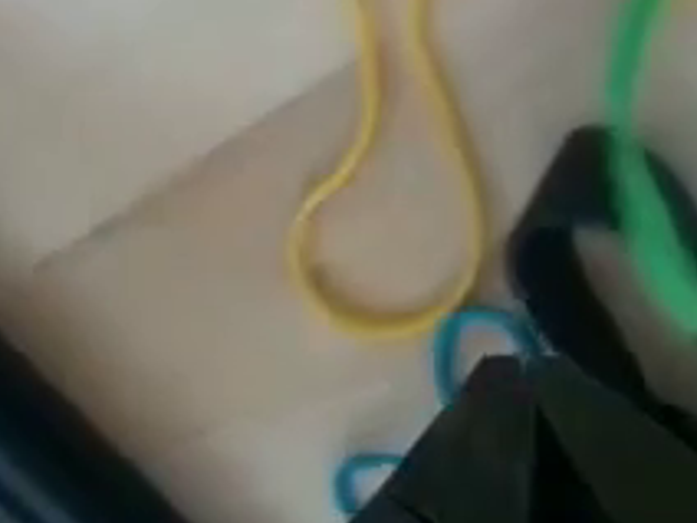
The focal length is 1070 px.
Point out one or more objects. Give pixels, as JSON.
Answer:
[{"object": "black band", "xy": [576, 241]}]

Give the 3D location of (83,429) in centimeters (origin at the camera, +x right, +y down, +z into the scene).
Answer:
(-5.2, 3.3, 21.6)

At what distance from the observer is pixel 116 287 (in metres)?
0.20

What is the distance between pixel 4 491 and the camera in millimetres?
210

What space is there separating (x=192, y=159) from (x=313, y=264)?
0.03 m

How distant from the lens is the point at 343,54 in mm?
155

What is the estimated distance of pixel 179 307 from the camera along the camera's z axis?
0.637 feet

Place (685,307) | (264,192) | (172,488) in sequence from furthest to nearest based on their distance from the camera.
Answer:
(172,488) > (264,192) > (685,307)

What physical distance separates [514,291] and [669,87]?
0.04 meters

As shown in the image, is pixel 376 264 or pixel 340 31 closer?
pixel 340 31

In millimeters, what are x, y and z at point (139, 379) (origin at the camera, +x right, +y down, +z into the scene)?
(-40, 23, 207)

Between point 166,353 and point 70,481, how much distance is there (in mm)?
34

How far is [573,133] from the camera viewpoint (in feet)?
0.50

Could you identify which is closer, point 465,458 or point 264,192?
point 465,458

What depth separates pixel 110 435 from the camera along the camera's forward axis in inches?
8.58

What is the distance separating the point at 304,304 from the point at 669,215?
6.6 centimetres

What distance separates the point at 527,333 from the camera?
17.1cm

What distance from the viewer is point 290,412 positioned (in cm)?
20.1
